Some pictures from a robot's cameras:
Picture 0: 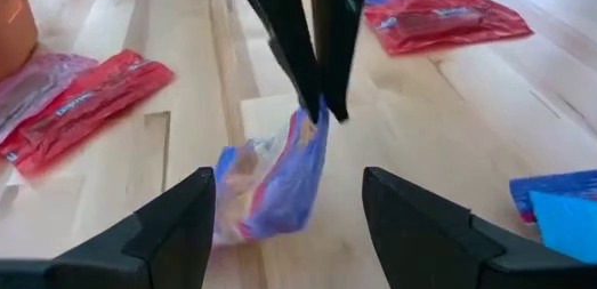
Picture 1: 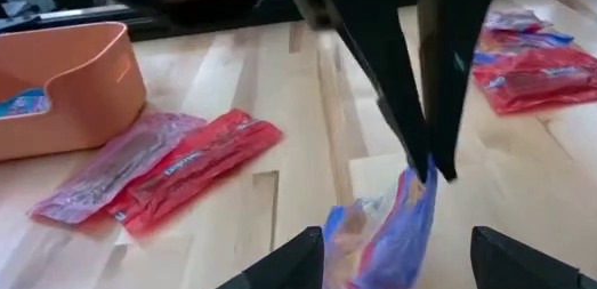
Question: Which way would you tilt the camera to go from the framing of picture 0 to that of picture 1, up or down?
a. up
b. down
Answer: a. up

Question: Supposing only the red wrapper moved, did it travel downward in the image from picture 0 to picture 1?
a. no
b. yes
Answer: b. yes

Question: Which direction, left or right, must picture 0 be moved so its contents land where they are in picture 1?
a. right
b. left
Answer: a. right

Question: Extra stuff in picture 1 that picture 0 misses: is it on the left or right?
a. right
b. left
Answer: b. left

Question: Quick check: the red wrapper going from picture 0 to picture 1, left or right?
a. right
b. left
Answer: a. right

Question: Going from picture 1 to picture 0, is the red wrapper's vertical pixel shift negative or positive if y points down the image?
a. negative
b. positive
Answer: a. negative

